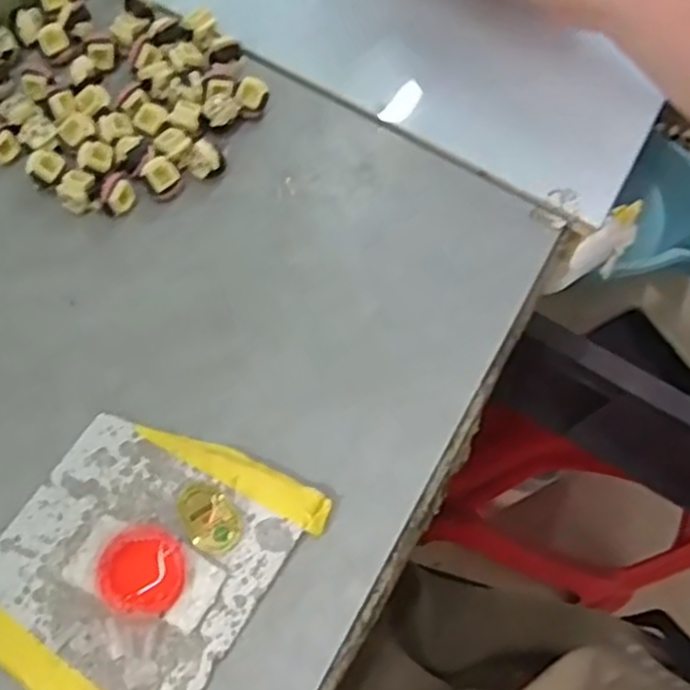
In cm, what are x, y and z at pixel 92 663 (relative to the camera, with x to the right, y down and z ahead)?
(-8.6, 10.8, 23.5)

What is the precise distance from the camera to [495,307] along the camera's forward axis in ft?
1.083

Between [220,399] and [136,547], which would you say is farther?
[220,399]

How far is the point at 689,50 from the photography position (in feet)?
1.124

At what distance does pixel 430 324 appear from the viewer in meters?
0.318

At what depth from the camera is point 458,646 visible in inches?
16.83

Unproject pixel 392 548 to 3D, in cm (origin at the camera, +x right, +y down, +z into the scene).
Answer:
(1.7, 7.7, 28.0)

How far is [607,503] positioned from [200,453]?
949mm

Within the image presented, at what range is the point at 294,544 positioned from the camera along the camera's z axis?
0.875 ft

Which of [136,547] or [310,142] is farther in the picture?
[310,142]

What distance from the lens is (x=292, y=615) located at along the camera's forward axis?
0.256m

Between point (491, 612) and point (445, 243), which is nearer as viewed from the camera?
point (445, 243)

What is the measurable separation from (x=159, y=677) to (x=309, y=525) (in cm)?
7.5

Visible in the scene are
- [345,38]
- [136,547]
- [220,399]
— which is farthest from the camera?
[345,38]

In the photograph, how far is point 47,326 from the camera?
284 millimetres

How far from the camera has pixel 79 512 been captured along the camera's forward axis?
25.6 centimetres

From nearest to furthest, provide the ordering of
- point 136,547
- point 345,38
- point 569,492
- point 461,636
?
point 136,547 < point 345,38 < point 461,636 < point 569,492

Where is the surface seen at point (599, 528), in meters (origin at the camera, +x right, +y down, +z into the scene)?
(0.360, 0.267, 1.120)

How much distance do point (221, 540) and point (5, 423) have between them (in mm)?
94

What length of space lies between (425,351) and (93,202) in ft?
0.502

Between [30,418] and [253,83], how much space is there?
0.180 m

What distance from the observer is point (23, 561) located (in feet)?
0.802

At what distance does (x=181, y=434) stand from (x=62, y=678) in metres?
0.096
